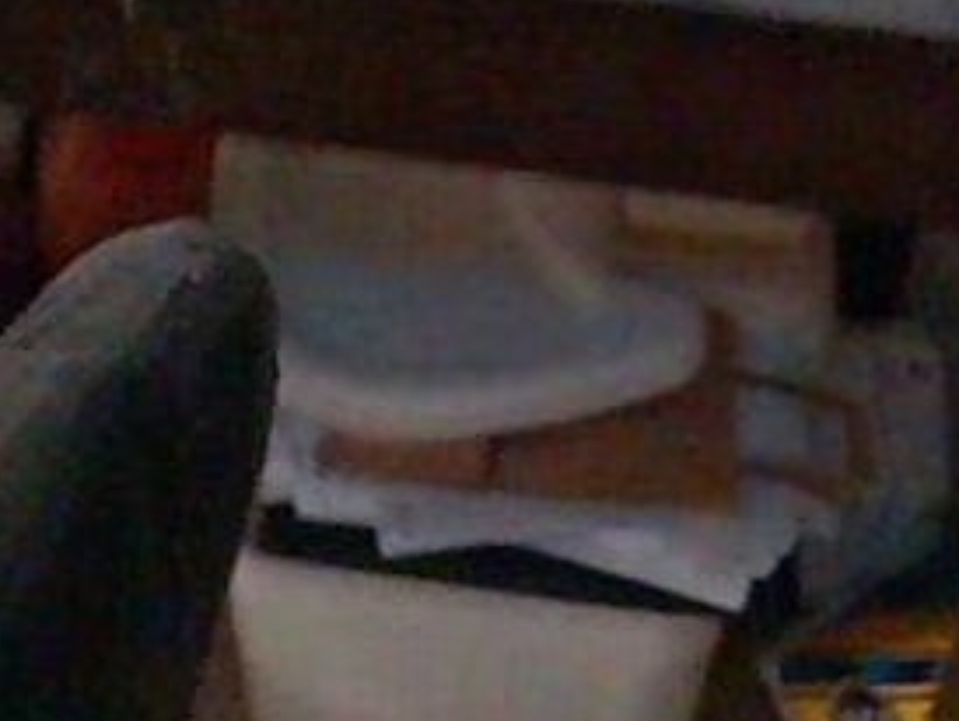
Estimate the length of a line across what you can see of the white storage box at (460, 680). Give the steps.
Actual size ≈ 27.3 cm
Edges: (244, 648), (691, 715)
Size in pixels = √((691 − 244)² + (715 − 648)²) = 452 px
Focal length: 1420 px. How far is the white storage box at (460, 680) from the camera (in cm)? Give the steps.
Distance = focal length × actual size / size in pixels = 1420 × 27.3 / 452 = 85.8 cm
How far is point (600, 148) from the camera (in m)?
0.396
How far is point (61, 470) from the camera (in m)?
0.069
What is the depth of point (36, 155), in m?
1.018
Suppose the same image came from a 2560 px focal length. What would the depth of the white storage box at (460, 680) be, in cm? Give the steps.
Distance = focal length × actual size / size in pixels = 2560 × 27.3 / 452 = 154.6 cm
